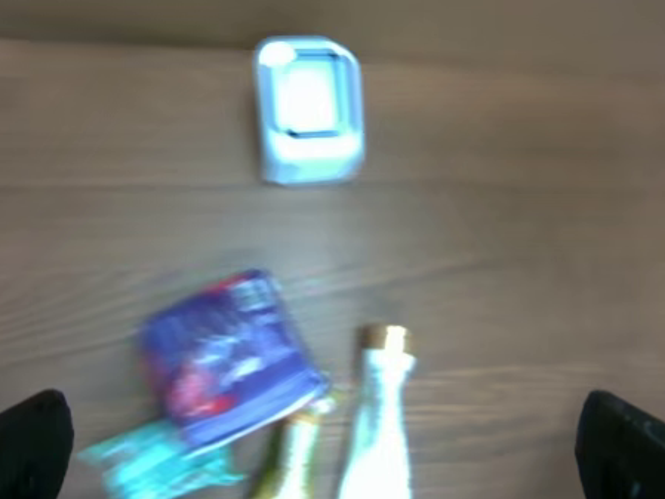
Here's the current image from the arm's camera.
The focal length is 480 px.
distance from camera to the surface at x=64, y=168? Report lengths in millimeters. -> Depth: 472 millimeters.
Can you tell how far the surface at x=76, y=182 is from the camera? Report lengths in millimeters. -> About 472 millimeters from the camera.
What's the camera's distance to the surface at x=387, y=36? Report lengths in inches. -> Close to 22.1 inches.
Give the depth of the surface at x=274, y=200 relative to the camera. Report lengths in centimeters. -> I'd say 51.5 centimeters.
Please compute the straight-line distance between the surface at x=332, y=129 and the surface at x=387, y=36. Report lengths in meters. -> 0.168 meters or so.
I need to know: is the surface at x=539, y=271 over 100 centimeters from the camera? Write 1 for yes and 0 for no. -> 0
